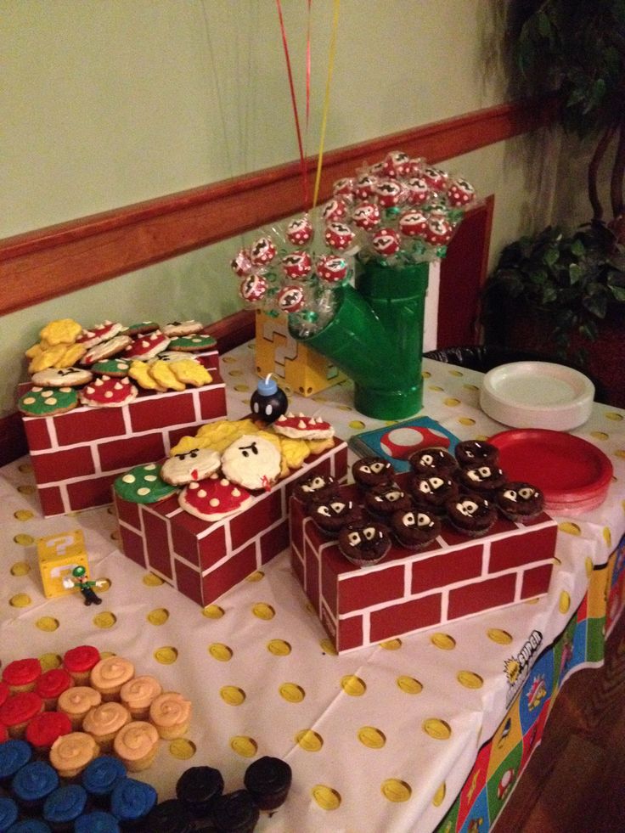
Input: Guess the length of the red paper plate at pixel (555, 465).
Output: 0.21 meters
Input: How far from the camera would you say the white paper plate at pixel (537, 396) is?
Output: 2.17 meters
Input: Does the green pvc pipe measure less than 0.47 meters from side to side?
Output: Yes
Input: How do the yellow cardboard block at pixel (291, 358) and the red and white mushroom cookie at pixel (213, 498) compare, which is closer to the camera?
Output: The red and white mushroom cookie
